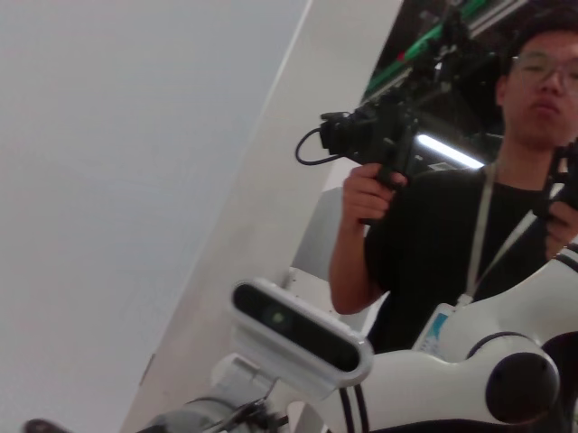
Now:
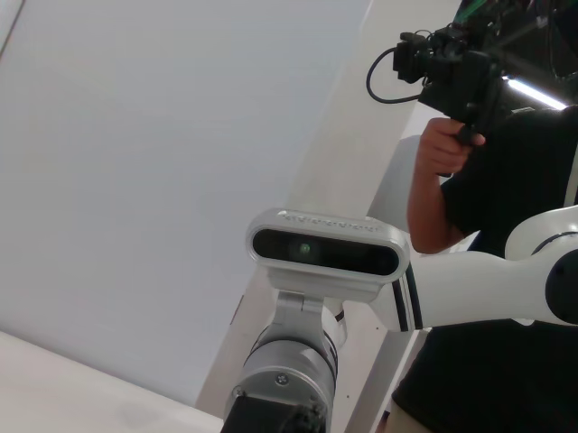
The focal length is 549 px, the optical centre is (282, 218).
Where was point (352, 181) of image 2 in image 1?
[276, 232]
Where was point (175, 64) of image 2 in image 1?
[87, 115]
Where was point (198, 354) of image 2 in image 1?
[103, 419]
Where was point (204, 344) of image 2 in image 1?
[110, 407]
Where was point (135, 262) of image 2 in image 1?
[36, 320]
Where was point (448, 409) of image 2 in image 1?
out of view
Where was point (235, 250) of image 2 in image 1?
[146, 306]
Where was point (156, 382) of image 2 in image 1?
out of view
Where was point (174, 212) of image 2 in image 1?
[81, 266]
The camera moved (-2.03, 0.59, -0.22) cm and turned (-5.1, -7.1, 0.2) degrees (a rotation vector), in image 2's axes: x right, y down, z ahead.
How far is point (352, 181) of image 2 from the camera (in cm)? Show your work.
Match in image 1: (276, 232)
Lens distortion: small
With the camera's turn undone = (276, 232) rotated by (5.1, 7.1, -0.2) degrees = (344, 183)
Disparity in x = 344 - 352 = -8 px, too small to triangulate
Estimated depth ≈ 141.7 cm
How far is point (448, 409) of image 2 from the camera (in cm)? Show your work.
Match in image 1: out of view, so can't triangulate
Estimated depth ≈ 82.7 cm
